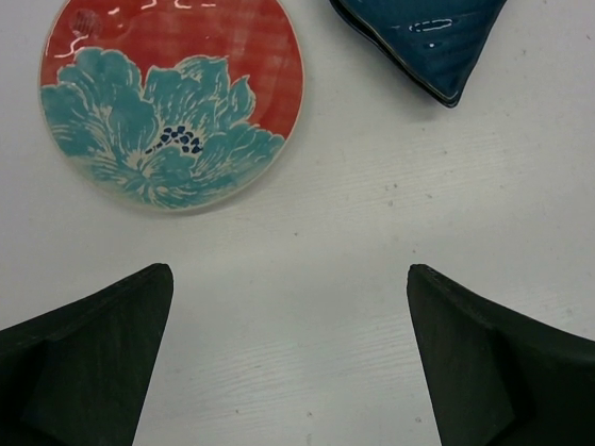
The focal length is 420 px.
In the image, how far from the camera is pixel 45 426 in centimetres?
8.0

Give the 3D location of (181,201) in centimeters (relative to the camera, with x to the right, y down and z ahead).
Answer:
(-9.3, -1.7, 33.6)

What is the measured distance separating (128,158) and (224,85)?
9.9cm

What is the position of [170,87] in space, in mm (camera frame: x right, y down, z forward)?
(-106, -113, 350)

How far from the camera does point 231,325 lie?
0.352m

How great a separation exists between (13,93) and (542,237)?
1.561 ft

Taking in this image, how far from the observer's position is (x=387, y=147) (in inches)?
14.05

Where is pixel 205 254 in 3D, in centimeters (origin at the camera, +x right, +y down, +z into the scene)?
(-7.8, 2.7, 35.5)

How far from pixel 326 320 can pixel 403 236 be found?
9.7 centimetres

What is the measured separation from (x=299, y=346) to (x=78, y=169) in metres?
0.232

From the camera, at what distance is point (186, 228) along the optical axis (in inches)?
14.01

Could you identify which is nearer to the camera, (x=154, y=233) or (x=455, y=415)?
(x=455, y=415)

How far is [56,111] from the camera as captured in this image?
1.107 ft

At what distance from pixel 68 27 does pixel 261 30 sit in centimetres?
15.7

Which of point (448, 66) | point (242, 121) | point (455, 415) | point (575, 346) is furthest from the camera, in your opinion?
point (242, 121)

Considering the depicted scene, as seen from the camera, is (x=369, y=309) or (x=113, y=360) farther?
(x=369, y=309)

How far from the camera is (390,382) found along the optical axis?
34.8 cm

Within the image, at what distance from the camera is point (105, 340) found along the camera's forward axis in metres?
0.103

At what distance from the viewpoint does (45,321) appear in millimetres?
93

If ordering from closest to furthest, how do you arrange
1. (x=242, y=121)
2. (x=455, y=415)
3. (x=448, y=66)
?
(x=455, y=415) → (x=448, y=66) → (x=242, y=121)

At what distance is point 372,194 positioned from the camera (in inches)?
13.98

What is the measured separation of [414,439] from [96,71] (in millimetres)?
407
